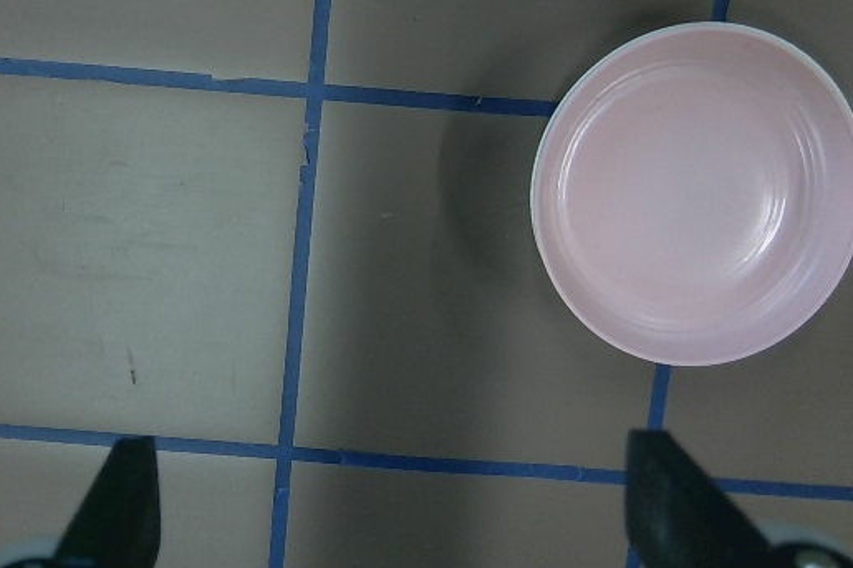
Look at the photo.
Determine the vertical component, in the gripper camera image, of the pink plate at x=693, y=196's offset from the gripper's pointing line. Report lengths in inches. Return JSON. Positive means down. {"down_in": -0.3}
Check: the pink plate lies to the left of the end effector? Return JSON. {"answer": false}
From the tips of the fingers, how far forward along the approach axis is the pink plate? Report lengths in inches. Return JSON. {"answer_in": 12.9}
